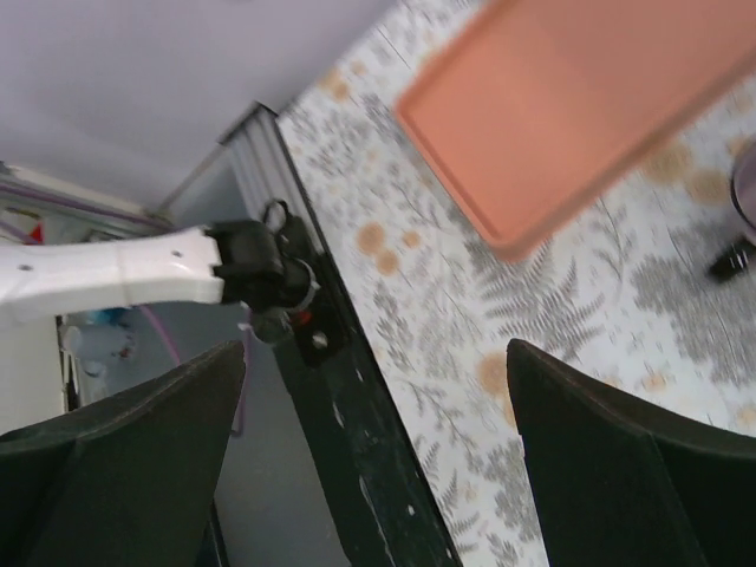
**Tell me the sideways distance I'd have to cover to line up with the orange tray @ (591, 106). Roughly is fine. Don't use digits.**
Right by twenty centimetres.

**What's the camera's distance to the orange tray? Roughly is fine. Don't use digits.**
Forty-three centimetres.

